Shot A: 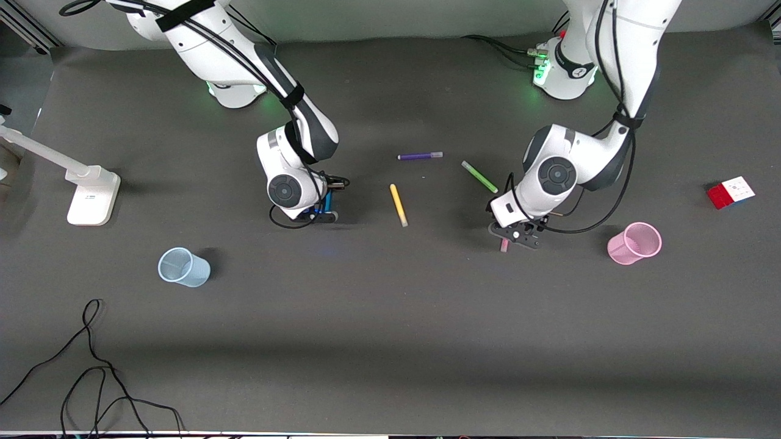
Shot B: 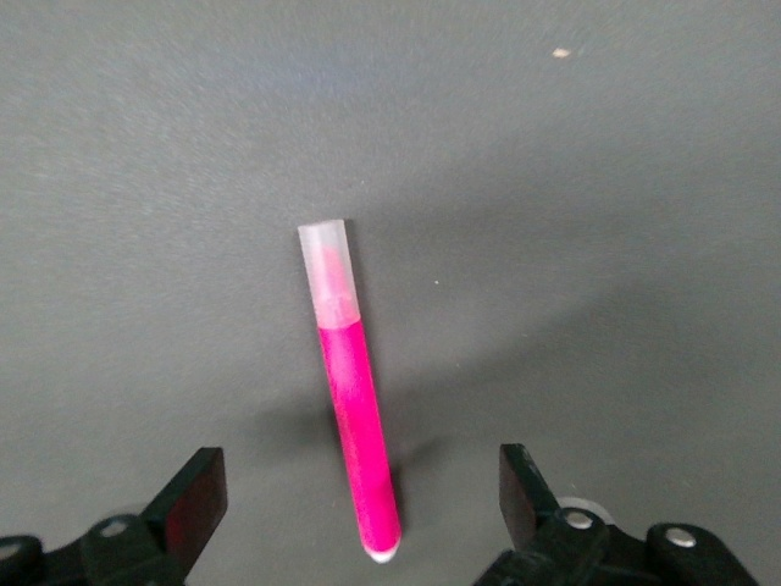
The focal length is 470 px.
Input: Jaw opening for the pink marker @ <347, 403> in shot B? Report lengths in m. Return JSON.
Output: {"value_m": 0.015}
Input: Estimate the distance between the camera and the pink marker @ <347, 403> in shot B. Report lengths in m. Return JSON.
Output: {"value_m": 0.170}
